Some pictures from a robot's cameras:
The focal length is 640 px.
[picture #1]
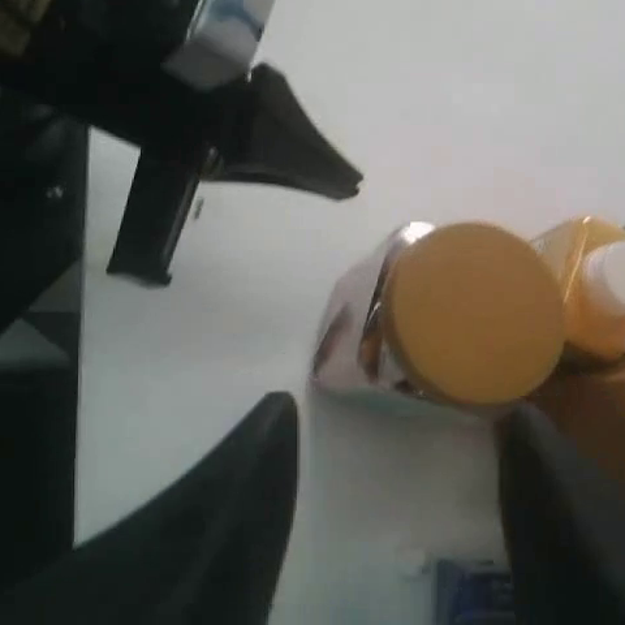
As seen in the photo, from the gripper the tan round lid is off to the right.
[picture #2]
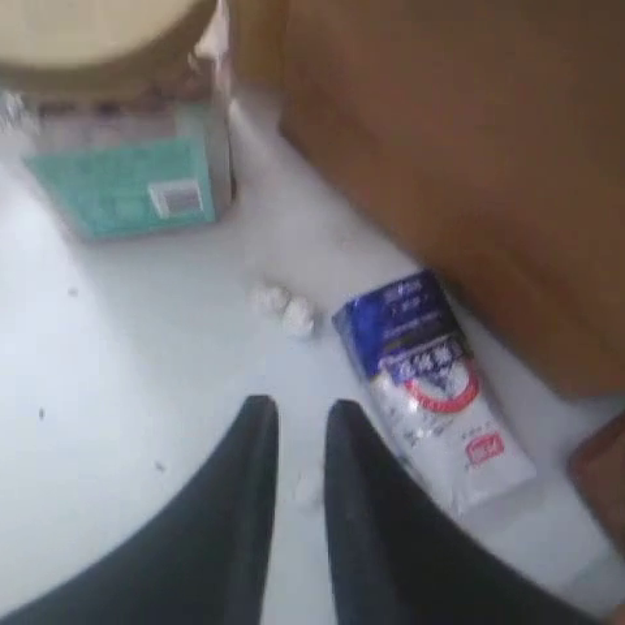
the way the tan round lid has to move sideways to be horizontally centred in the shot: right.
